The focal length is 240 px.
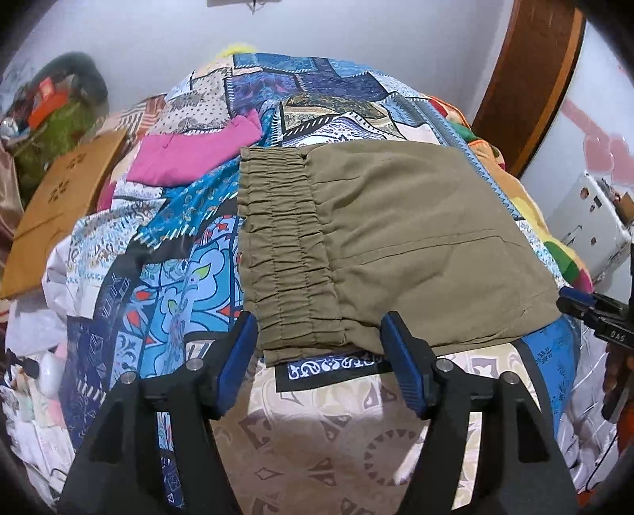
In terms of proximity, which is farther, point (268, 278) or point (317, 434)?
point (268, 278)

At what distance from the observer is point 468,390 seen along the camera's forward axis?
2.29 inches

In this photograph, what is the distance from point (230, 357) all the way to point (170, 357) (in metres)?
0.13

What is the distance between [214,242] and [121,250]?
15.1 cm

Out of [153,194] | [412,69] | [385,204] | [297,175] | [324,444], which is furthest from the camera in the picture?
[412,69]

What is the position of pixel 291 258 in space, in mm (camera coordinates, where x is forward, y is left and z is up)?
(133, 14, -1)

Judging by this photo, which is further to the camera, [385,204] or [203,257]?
[203,257]

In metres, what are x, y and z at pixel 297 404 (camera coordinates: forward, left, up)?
(0.101, 0.009, -0.070)

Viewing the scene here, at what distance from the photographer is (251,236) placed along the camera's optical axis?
5.56 inches

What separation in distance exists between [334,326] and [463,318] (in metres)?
0.07

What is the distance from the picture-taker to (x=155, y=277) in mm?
226

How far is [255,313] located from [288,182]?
0.09m

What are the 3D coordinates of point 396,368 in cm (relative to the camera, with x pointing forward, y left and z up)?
(8.6, -3.2, -4.4)

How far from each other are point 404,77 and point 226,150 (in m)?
1.78

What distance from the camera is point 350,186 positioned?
152mm

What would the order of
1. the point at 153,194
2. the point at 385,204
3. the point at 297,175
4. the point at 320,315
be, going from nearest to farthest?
the point at 320,315, the point at 385,204, the point at 297,175, the point at 153,194

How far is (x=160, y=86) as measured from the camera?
0.95 metres

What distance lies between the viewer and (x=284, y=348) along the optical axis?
11.7cm

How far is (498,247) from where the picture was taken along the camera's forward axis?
134 millimetres

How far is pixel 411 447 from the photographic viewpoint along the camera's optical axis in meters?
0.08

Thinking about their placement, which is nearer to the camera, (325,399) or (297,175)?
(325,399)

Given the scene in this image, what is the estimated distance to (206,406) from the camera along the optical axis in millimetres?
57

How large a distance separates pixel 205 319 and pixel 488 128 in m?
2.56
